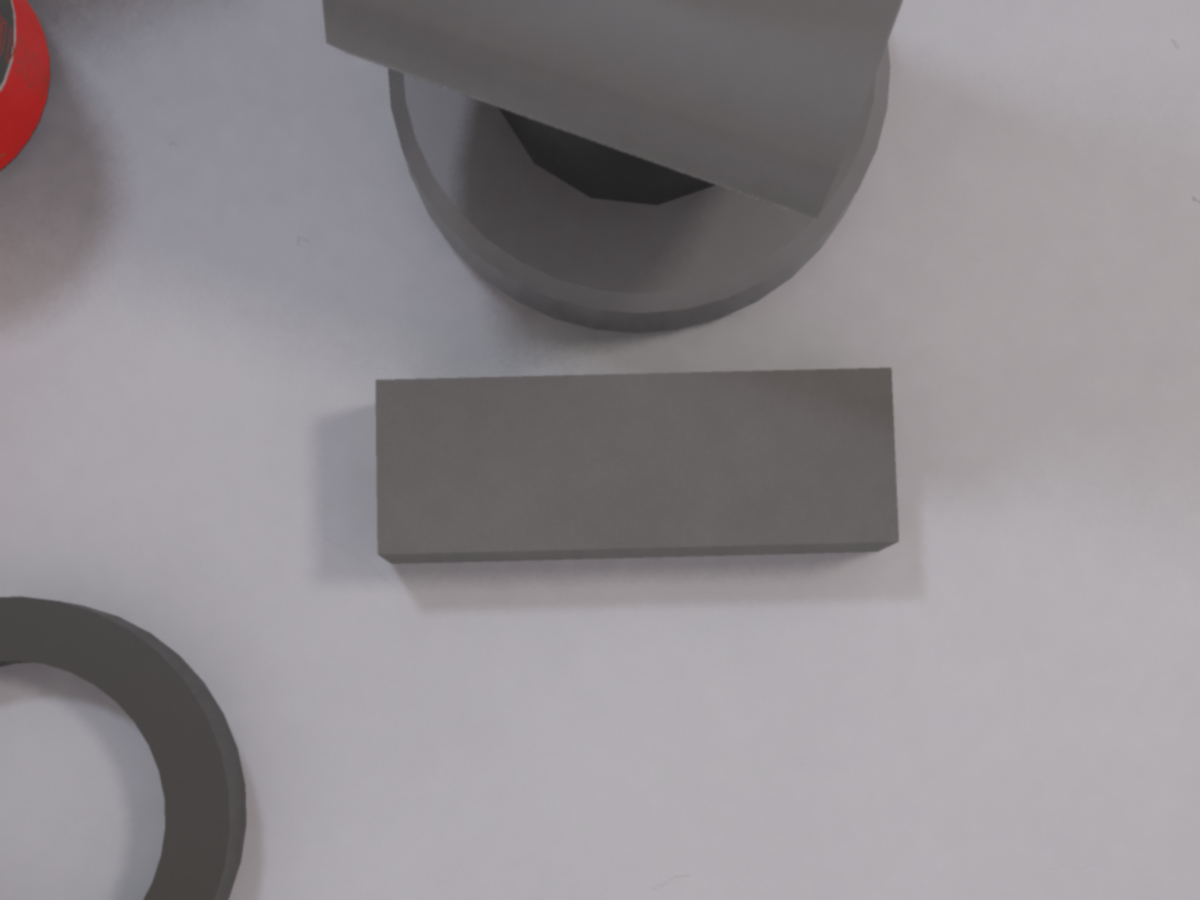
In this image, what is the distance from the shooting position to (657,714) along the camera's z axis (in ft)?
1.657

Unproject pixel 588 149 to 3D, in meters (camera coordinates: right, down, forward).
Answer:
(-0.003, -0.066, 0.443)

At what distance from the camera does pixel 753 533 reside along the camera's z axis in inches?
18.75

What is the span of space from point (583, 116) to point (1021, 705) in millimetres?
208

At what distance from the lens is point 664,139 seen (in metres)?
0.381

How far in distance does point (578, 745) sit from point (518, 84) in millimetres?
189

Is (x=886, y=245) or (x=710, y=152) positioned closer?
(x=710, y=152)

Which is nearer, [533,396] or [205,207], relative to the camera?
[533,396]

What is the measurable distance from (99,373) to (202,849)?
125 mm

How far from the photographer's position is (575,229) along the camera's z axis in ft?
1.589

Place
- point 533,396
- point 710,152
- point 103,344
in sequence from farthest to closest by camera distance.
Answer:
point 103,344, point 533,396, point 710,152

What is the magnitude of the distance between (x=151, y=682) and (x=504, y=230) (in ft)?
0.450

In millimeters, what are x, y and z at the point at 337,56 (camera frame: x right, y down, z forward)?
(-68, -103, 525)

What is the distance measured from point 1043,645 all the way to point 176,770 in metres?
0.216

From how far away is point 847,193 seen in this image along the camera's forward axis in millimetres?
488

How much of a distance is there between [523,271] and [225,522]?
0.332ft

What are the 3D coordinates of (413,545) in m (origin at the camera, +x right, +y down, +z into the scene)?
(-0.044, 0.023, 0.475)

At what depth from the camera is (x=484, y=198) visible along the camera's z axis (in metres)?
0.485

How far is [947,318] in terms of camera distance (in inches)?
20.39

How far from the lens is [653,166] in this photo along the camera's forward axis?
450mm

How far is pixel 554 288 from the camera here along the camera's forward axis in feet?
1.590

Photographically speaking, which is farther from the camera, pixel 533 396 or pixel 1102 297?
pixel 1102 297

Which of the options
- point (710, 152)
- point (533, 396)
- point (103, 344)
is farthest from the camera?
point (103, 344)
